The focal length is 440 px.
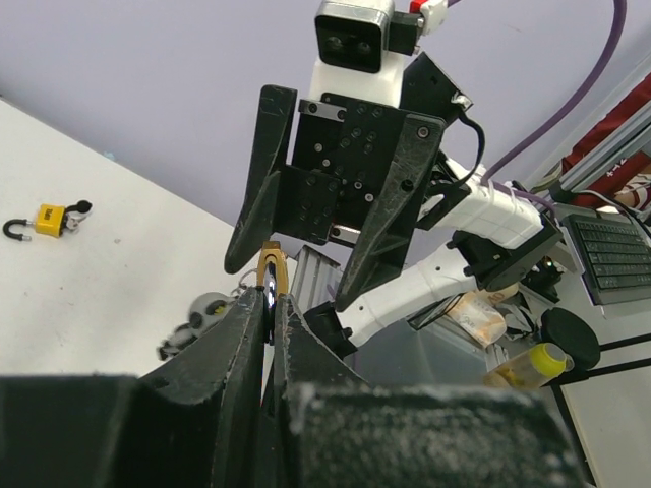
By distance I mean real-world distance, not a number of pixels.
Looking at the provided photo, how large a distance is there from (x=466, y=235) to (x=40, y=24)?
79.9cm

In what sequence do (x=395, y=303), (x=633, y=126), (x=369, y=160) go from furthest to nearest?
(x=633, y=126) > (x=395, y=303) > (x=369, y=160)

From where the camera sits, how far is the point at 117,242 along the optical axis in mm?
704

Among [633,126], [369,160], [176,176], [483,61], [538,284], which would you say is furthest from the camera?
[538,284]

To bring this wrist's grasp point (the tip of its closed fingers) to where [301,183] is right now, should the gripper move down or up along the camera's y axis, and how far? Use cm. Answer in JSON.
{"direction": "up", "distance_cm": 5.9}

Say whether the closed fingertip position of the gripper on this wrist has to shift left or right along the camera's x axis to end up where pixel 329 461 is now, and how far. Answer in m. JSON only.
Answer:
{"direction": "right", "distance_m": 0.019}

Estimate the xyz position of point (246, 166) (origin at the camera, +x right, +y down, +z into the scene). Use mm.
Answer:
(-157, -154, 862)

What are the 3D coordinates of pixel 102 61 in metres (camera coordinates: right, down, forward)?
(-0.405, -0.332, 0.764)

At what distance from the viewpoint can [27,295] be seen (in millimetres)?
564

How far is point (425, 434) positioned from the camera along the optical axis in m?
0.03

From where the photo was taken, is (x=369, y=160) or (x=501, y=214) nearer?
(x=369, y=160)

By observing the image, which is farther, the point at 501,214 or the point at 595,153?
the point at 595,153

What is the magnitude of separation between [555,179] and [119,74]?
2.683 feet

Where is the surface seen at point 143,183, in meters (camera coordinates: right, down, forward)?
(-0.354, -0.118, 0.830)

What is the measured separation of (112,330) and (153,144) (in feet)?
1.35

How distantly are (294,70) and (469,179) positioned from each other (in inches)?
16.57

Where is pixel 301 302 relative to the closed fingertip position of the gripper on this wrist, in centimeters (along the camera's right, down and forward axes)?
(-2.9, 9.4, 70.4)

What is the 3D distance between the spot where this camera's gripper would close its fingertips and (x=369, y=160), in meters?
0.16

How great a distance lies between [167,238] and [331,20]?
0.61m

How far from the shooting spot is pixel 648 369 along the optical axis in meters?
2.29

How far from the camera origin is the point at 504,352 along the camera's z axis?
112.6 cm

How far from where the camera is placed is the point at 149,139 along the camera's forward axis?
0.85 m

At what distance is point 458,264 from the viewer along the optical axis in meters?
0.60

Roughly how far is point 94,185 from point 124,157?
0.14 m

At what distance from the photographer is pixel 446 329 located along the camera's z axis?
105.3 cm

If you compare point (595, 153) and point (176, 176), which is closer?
point (595, 153)

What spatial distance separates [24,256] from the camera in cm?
59.7
